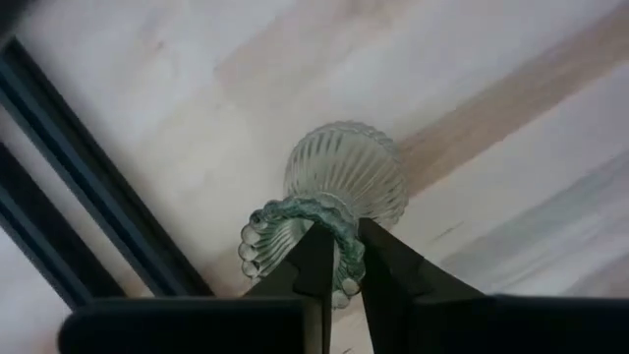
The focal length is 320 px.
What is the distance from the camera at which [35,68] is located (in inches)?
7.53

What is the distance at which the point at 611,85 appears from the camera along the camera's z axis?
170 mm

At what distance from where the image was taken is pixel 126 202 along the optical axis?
19.5 cm

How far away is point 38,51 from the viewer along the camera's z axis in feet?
0.628

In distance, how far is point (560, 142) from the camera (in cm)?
17.7

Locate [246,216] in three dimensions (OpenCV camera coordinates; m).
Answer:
(-0.044, 0.023, 0.199)

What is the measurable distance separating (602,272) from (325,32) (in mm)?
215

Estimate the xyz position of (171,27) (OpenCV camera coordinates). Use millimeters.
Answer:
(-84, -89, 183)

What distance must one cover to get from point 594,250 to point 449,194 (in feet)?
0.300

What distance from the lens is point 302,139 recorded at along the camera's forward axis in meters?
0.179

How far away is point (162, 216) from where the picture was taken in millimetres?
204

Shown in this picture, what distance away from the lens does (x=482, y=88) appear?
175mm

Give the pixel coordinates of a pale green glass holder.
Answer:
(339, 192)

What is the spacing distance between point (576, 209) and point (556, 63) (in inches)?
3.30

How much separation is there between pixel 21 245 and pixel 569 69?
33.7 cm
